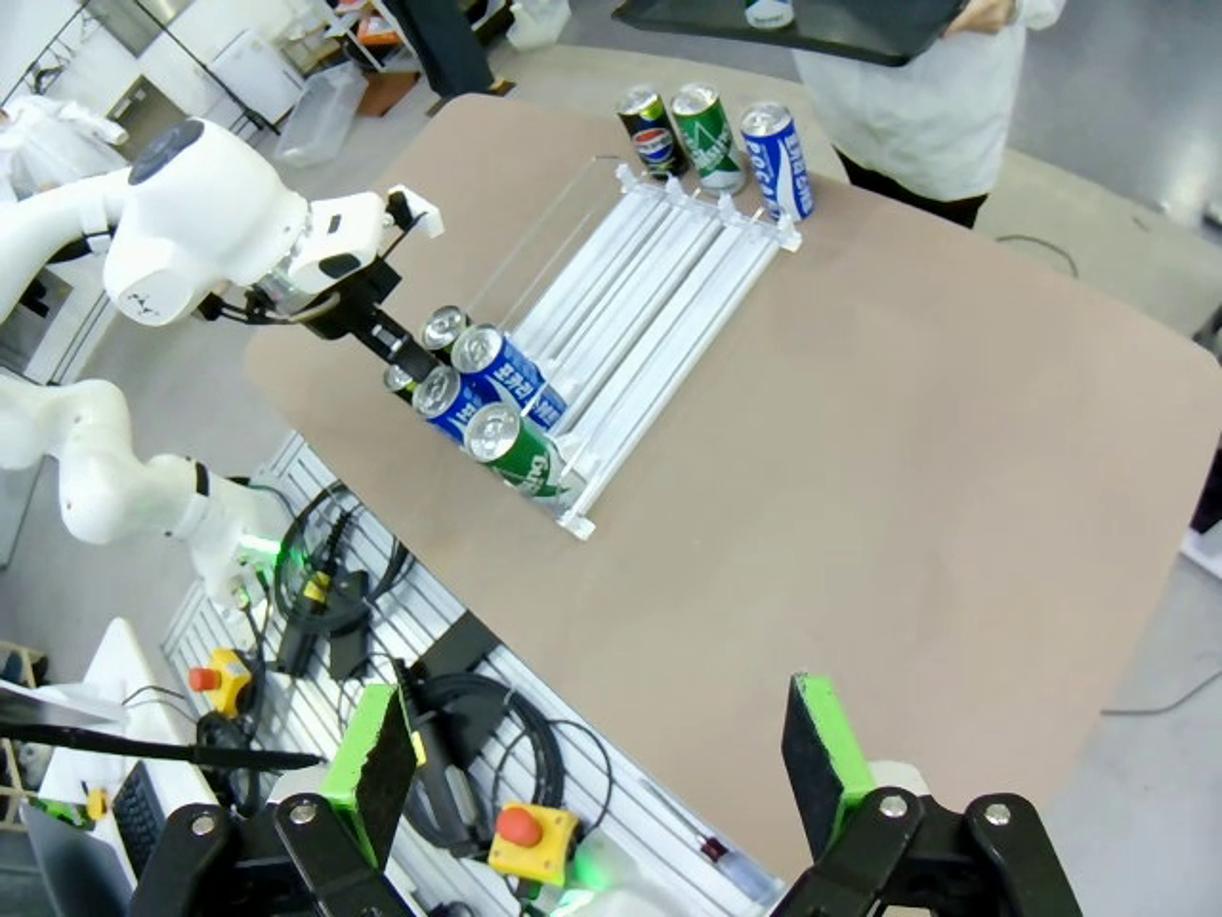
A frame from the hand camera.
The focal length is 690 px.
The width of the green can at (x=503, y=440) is 1.9 inches.
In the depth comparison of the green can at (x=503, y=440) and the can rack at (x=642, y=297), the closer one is the green can.
